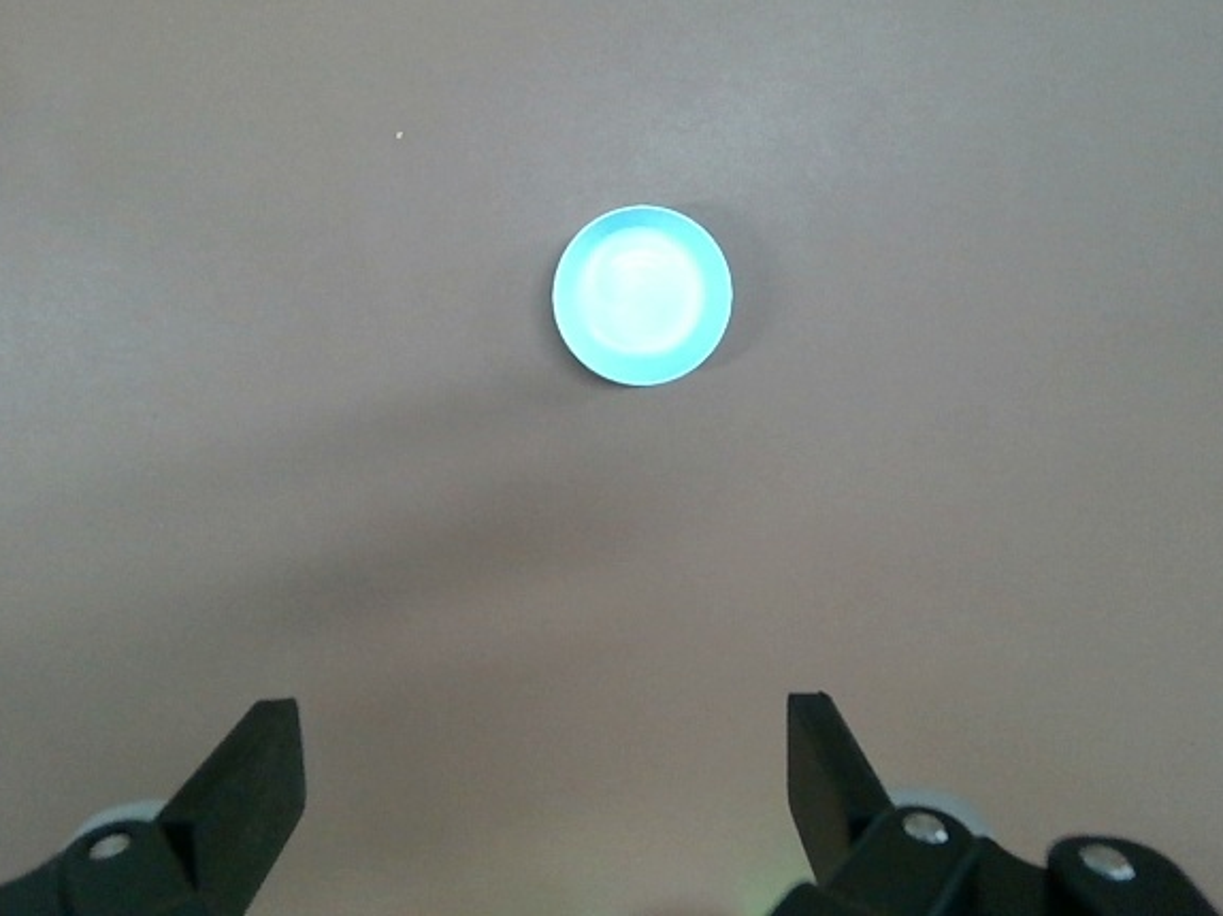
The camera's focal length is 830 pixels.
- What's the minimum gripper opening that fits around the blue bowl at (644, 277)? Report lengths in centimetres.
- That'd be about 12.5 cm.
